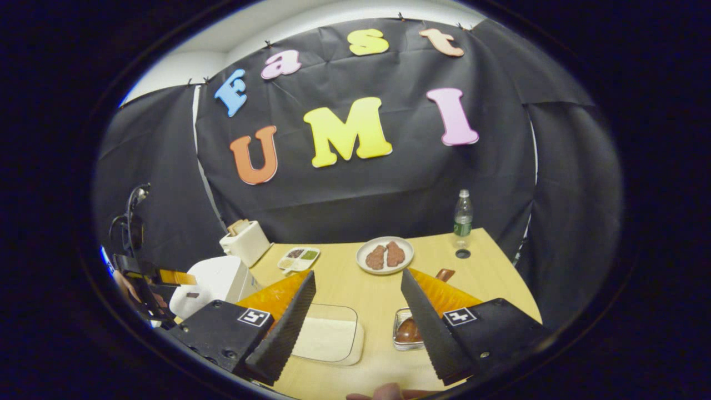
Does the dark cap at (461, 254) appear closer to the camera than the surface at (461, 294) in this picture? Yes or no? No.
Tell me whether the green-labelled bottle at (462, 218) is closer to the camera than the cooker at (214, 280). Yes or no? No.
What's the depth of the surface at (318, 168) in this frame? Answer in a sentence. The surface at (318, 168) sits 76.5 cm from the camera.
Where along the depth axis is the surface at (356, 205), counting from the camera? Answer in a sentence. The distance from the camera to the surface at (356, 205) is 78.0 cm.
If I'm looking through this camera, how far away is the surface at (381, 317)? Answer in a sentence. The z-distance from the camera to the surface at (381, 317) is 34.1 cm.
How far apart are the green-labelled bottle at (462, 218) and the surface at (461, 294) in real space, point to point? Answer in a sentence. The direct distance between the green-labelled bottle at (462, 218) and the surface at (461, 294) works out to 47.4 cm.
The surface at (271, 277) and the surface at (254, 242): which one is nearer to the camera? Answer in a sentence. Comparing how far the surface at (271, 277) and the surface at (254, 242) are from the camera, the nearer is the surface at (271, 277).
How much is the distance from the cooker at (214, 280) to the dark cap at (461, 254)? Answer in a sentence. The cooker at (214, 280) and the dark cap at (461, 254) are 71.6 cm apart.
